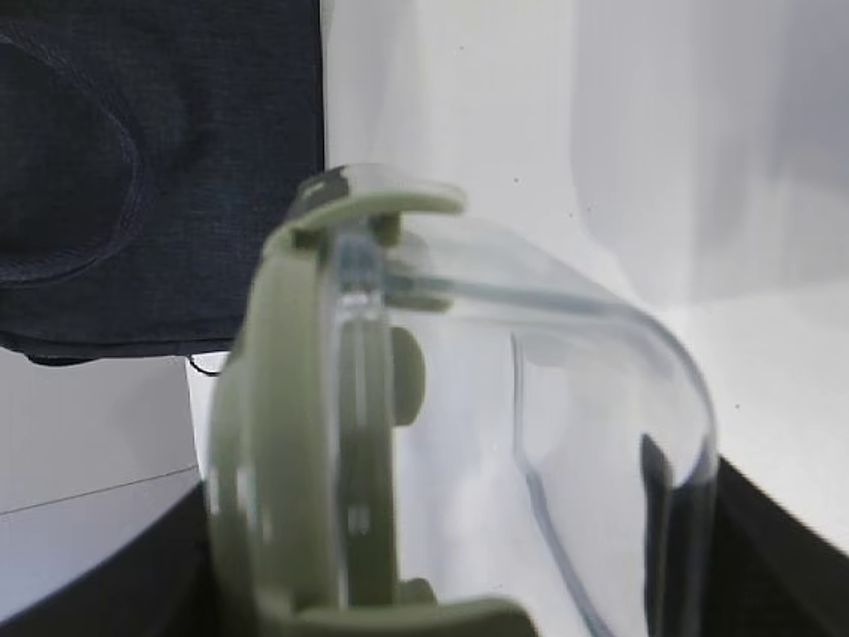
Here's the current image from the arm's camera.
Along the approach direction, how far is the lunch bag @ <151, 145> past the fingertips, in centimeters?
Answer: about 29.8 centimeters
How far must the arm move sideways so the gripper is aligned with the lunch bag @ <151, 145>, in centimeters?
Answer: left by 16.4 centimeters
